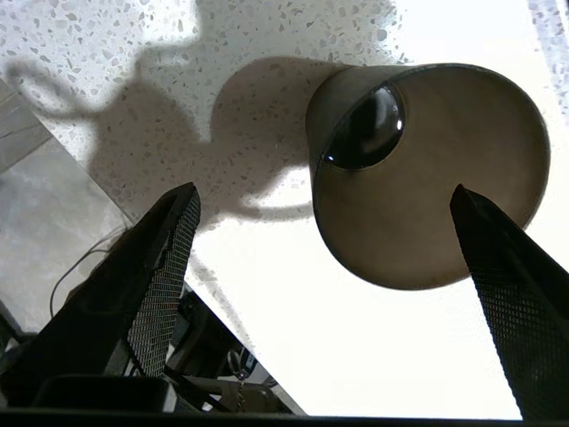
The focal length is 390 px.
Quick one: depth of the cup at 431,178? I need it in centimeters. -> Depth: 18.9 cm.
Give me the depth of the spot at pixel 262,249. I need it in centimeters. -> I'd say 26.1 cm.
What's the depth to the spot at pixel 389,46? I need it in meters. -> Roughly 0.214 m.
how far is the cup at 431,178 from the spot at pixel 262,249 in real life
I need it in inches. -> The distance is about 4.7 in.
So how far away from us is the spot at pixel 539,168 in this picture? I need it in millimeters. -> Approximately 130 mm.
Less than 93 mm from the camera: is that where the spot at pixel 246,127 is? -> No
